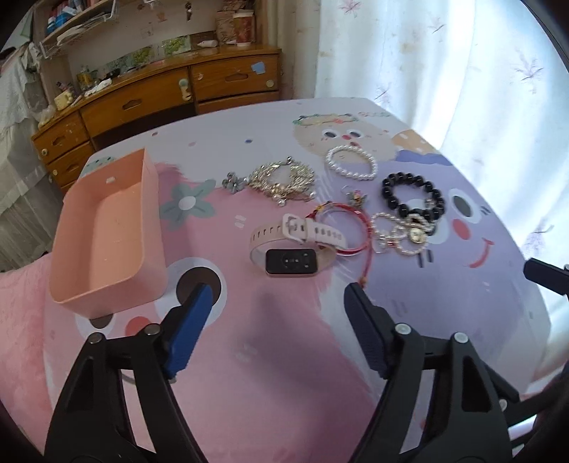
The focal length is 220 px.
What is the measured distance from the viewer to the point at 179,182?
0.865 feet

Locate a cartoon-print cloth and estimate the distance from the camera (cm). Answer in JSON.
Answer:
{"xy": [285, 356], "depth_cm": 14.4}

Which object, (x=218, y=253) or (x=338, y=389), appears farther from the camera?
(x=218, y=253)

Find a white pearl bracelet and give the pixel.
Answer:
(350, 162)

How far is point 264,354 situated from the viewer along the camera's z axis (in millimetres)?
145

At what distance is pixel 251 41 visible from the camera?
77.5 cm

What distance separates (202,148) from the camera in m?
0.312

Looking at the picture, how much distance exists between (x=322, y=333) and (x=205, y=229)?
0.150 m

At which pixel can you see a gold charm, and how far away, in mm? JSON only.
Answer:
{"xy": [416, 235], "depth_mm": 206}

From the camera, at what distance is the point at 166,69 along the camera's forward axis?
0.594 metres

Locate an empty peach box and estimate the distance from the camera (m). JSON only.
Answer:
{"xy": [106, 235], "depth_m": 0.209}

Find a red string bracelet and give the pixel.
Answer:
[352, 228]

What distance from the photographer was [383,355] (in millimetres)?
64

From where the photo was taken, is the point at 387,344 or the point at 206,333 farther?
the point at 206,333

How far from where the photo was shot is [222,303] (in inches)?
6.72

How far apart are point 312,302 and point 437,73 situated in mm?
452

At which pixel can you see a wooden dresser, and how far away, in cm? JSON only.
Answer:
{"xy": [170, 93], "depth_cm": 67.3}

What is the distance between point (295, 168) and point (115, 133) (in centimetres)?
94.3

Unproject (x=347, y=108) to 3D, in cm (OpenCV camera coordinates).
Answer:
(15.3, -25.0, 41.6)

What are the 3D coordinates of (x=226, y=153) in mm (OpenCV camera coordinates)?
(-75, -100, 300)

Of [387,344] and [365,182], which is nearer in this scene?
[387,344]

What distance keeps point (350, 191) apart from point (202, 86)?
30.31 inches

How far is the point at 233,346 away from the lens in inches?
5.84
